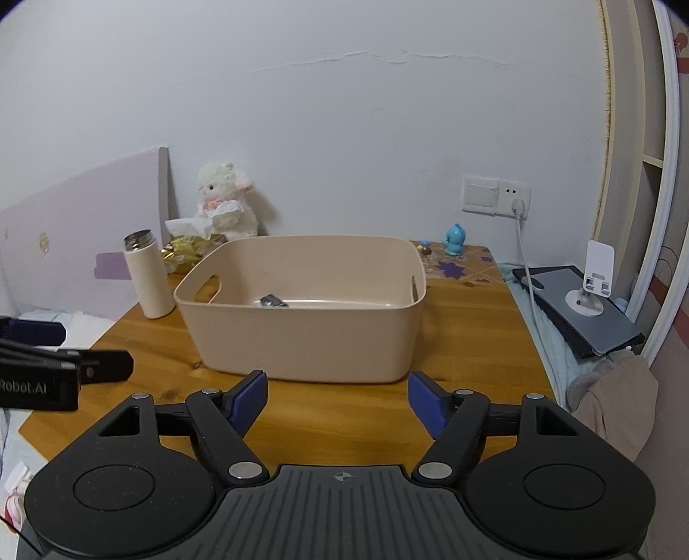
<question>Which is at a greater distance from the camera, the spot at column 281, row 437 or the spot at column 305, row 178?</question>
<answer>the spot at column 305, row 178</answer>
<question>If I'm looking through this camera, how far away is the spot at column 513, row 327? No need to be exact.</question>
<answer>0.47 m or so.</answer>
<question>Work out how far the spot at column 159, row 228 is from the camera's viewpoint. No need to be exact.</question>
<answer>Somewhere near 0.79 m.</answer>
